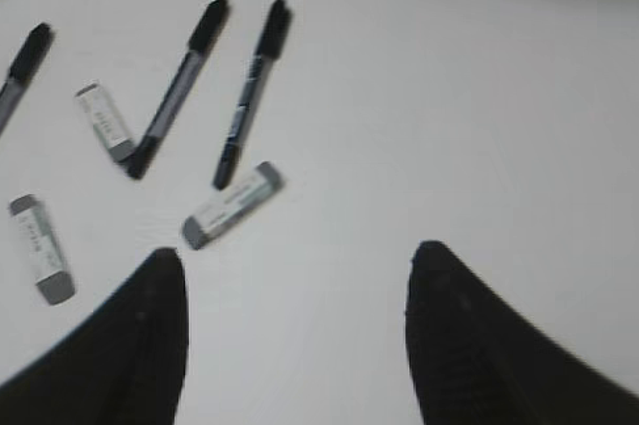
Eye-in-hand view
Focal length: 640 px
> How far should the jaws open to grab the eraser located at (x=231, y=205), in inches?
Close to 0.7in.
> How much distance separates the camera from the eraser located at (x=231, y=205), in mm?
343mm or so.
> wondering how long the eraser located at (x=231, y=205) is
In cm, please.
Somewhere around 6.1cm.
